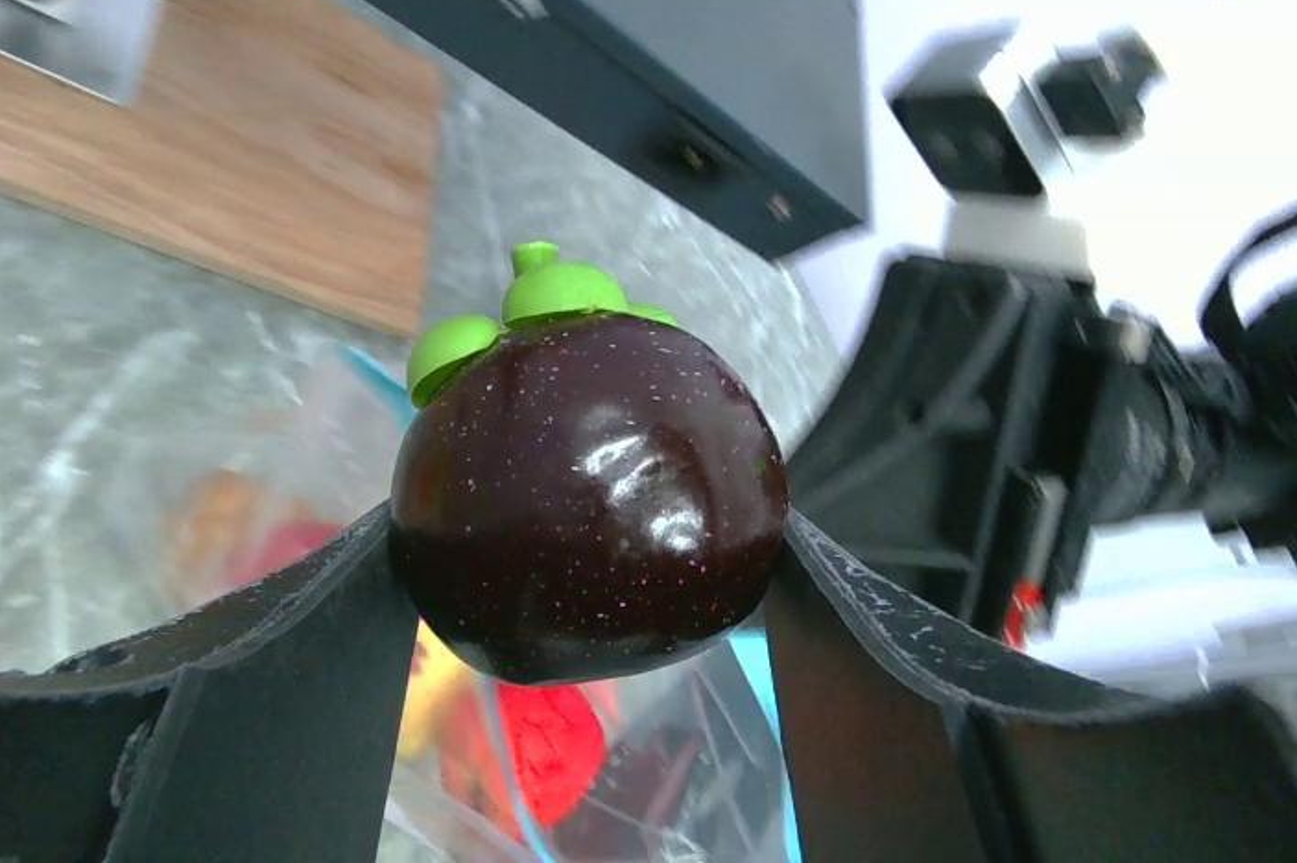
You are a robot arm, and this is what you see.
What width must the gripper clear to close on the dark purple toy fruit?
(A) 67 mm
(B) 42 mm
A
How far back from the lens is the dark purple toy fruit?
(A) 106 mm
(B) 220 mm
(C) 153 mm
A
